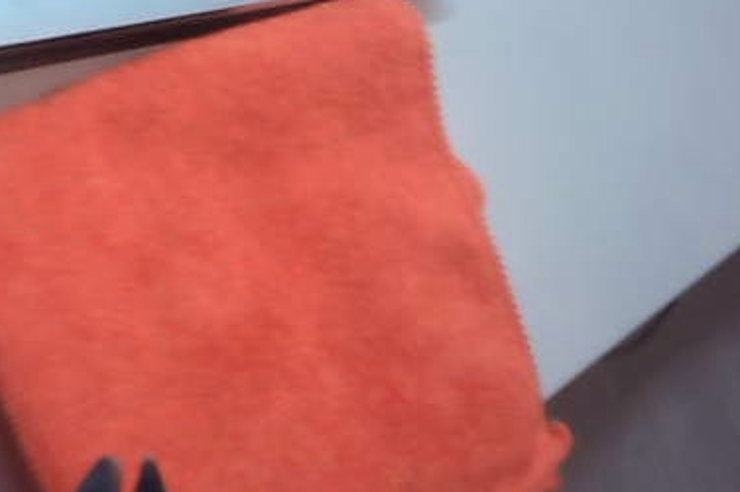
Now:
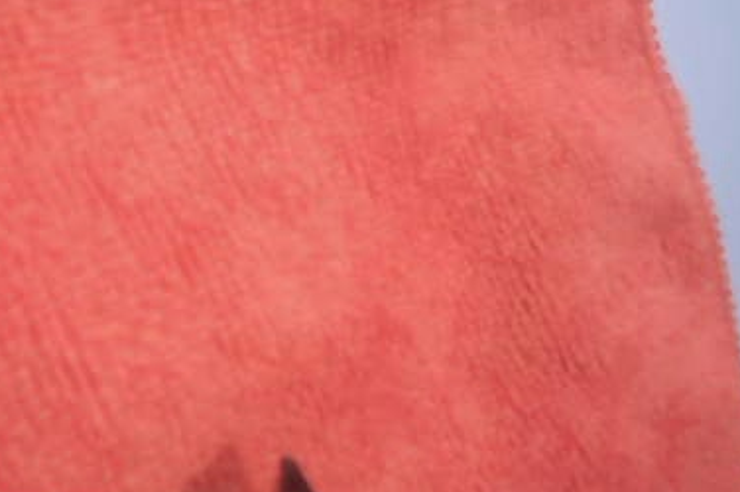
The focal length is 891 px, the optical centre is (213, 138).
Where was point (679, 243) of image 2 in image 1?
[472, 273]
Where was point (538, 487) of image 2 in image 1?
[373, 422]
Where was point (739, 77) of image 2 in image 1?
[541, 166]
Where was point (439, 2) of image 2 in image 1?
[297, 127]
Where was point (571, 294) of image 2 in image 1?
[395, 304]
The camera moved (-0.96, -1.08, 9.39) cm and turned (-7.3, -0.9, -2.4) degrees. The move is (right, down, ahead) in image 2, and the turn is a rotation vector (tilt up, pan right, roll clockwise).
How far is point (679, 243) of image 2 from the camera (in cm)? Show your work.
Match in image 1: (472, 273)
Lens distortion: small
Without the rotation = (472, 273) rotated by (7.3, 0.9, 2.4) degrees = (481, 170)
Parallax in x = 481 − 679 = -198 px
Pixels from centre = 481 − 213 = 268 px
Depth = (focal length × move right − pixels from centre × move ahead) / parallax = (891 × (-0.96) − 268 × 9.39) / (-198) = (-855.36 − 2516.52) / (-198) = -3371.88 / (-198) = 17.0 cm
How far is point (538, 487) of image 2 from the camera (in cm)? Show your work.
Match in image 1: (373, 422)
Lens distortion: small
Without the rotation = (373, 422) rotated by (7.3, 0.9, 2.4) degrees = (373, 308)
Parallax in y = 308 − 487 = -179 px
Pixels from centre = 308 − 138 = 170 px
Depth = (focal length × move down − pixels from centre × move ahead) / parallax = (891 × (-1.08) − 170 × 9.39) / (-179) = (-962.28 − 1596.3) / (-179) = -2558.58 / (-179) = 14.3 cm
